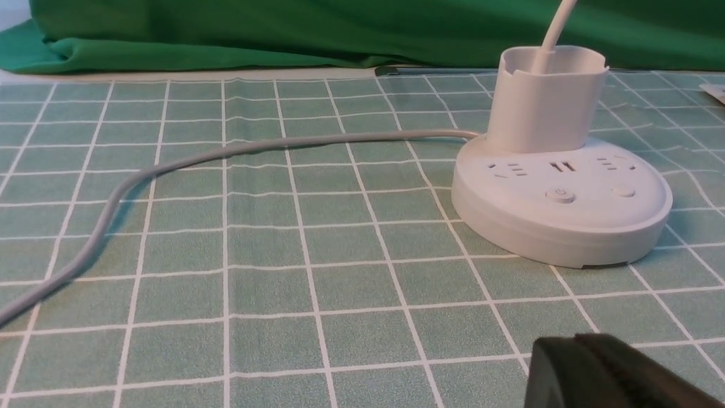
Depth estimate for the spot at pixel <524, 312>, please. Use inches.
Around 13.6 inches.
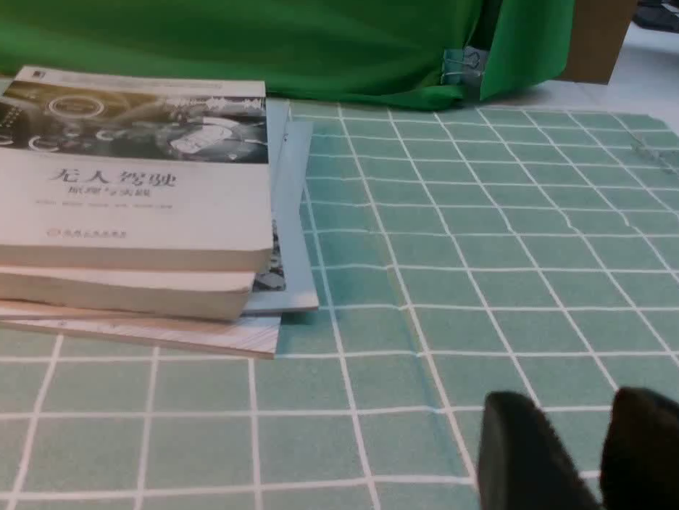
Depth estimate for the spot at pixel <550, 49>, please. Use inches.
Around 25.3 inches.
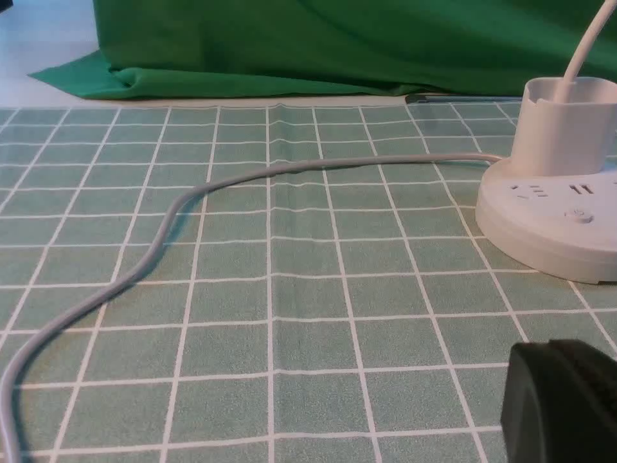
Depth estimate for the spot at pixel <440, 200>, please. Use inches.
Around 17.4 inches.
